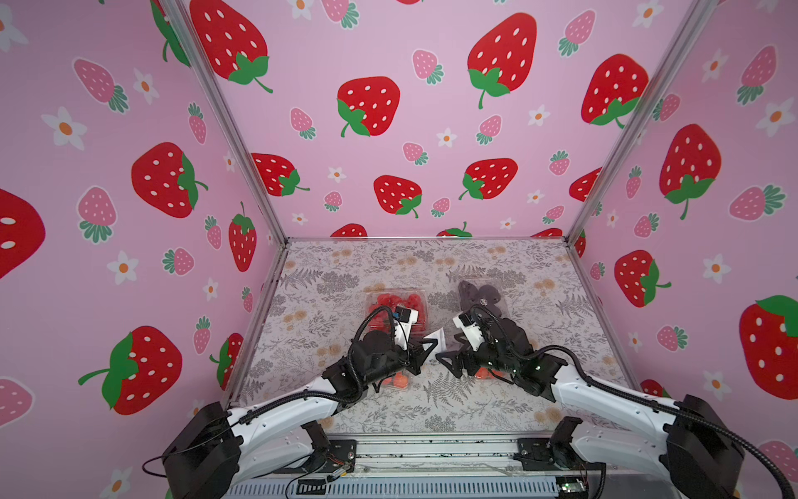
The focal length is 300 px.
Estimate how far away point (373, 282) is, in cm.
110.7
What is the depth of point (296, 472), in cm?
72.8
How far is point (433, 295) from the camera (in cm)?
107.2
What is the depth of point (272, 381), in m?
0.881
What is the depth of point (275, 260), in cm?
123.4
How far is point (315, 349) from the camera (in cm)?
94.3
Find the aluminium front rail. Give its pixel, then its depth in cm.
(390, 465), 74.6 cm
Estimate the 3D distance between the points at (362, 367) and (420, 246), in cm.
70.3
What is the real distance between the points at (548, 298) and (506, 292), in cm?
14.6
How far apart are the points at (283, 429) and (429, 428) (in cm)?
43.0
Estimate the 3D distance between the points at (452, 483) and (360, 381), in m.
0.370
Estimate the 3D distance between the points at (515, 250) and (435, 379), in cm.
61.8
